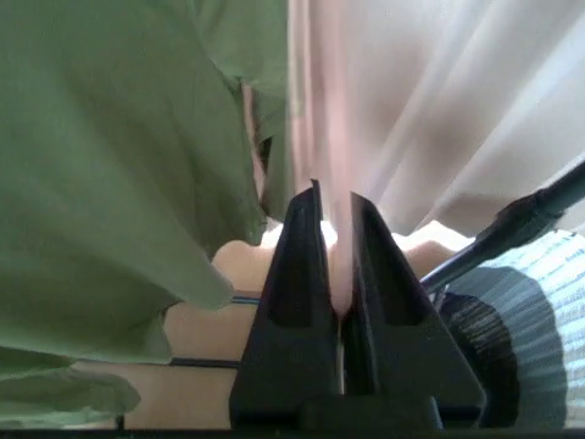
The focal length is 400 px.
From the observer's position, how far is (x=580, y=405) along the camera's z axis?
665 mm

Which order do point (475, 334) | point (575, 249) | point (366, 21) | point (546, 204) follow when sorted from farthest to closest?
point (475, 334), point (575, 249), point (366, 21), point (546, 204)

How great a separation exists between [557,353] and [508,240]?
22.49 inches

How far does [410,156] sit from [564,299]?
399 mm

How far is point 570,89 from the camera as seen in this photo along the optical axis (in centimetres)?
61.6

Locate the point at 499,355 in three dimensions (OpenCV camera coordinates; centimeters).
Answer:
(48.2, 31.6, 90.6)

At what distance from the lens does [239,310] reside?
964 mm

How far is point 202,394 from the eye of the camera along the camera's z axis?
902mm

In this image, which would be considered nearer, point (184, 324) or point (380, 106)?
point (380, 106)

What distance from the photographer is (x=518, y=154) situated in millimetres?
766

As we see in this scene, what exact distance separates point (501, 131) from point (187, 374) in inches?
32.89

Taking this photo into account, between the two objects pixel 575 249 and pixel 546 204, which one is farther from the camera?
pixel 575 249

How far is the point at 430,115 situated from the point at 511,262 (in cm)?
34.4

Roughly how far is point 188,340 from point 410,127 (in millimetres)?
678

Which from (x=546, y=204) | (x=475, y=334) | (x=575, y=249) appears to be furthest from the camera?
(x=475, y=334)

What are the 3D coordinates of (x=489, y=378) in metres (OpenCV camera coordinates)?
(0.463, 0.374, 0.914)

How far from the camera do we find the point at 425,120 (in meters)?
0.693

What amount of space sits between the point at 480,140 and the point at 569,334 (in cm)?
39.5

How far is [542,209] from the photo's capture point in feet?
0.958

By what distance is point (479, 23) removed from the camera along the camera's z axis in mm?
504

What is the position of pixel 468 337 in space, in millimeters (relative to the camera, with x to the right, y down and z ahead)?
(432, 288, 955)

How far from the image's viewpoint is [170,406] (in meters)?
0.891
